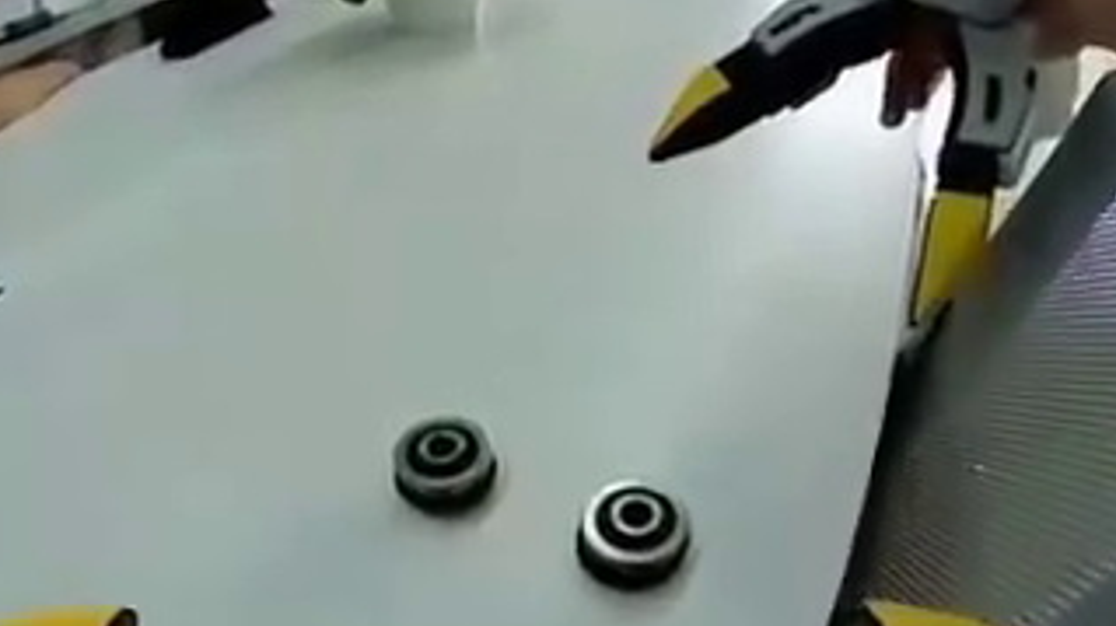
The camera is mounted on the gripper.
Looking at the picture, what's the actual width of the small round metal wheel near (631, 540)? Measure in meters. 0.042 m.
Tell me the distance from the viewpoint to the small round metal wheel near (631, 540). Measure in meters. 0.263 m.
